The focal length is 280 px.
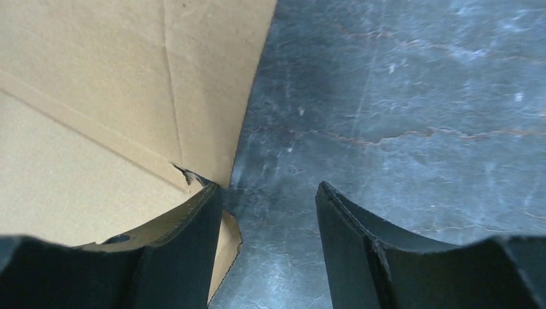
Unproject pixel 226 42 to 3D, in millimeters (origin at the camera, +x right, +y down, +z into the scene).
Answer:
(-27, -68, 166)

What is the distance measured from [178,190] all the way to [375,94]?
13.4 centimetres

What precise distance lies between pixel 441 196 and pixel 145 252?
6.53 inches

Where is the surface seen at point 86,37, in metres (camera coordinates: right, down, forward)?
(-0.116, -0.074, 0.173)

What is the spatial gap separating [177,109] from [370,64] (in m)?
0.119

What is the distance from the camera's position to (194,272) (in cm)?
9.6

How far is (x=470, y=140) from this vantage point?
0.161 m

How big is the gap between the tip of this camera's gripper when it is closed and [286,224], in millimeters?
37

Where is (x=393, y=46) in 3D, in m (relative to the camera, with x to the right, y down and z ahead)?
(0.070, -0.063, 0.159)

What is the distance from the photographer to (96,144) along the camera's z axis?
178mm

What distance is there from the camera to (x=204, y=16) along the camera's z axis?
0.543 ft

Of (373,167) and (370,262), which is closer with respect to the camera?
(370,262)

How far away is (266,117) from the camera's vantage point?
16.9 centimetres

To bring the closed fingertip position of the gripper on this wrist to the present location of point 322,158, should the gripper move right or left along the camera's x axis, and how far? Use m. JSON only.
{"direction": "right", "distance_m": 0.032}

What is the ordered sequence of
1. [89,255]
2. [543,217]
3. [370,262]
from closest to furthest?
[89,255] < [370,262] < [543,217]

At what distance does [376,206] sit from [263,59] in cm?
11.2

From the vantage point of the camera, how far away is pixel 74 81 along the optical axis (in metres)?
0.176

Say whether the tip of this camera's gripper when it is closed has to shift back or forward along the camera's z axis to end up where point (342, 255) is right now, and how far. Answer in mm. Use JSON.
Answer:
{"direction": "back", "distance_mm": 54}

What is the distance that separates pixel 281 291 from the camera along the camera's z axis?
178 mm

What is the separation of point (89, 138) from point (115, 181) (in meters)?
0.032

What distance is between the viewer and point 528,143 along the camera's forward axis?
158 millimetres

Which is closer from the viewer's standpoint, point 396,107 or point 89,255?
point 89,255

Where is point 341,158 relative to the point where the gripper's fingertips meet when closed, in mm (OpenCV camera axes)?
(44, -15, 18)

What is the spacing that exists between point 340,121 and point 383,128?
25 millimetres

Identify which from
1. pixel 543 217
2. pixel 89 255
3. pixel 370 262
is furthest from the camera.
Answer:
pixel 543 217

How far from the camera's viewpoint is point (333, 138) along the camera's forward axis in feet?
0.547
